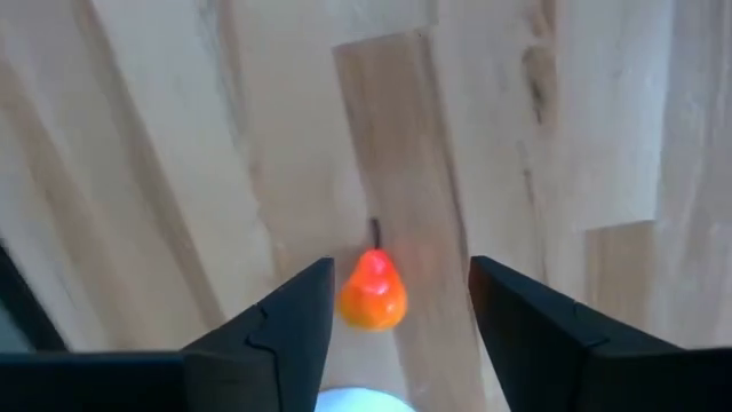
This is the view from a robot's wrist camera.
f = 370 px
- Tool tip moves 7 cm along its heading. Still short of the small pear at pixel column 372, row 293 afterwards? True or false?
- False
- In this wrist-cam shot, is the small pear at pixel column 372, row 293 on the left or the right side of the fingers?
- Left, that's it.
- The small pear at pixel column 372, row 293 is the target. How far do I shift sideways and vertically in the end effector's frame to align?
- Move the gripper 1.2 cm left and 3.6 cm down.
